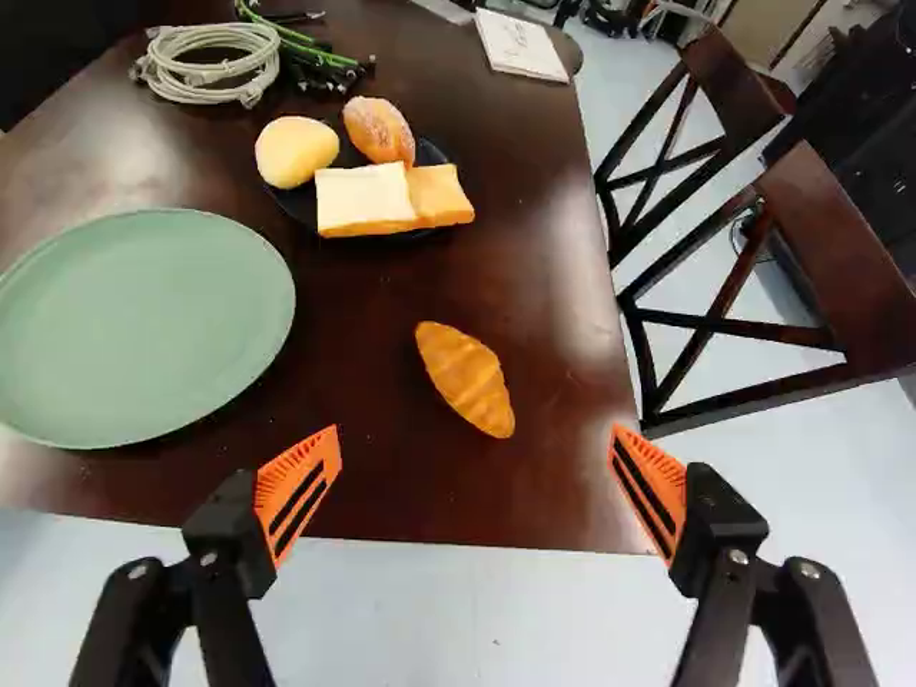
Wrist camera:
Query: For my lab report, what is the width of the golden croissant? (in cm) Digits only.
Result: 7
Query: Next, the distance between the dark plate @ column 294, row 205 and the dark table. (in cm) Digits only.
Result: 44
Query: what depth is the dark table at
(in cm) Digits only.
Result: 33
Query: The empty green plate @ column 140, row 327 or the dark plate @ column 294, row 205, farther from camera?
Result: dark plate
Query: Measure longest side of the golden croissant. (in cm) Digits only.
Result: 14
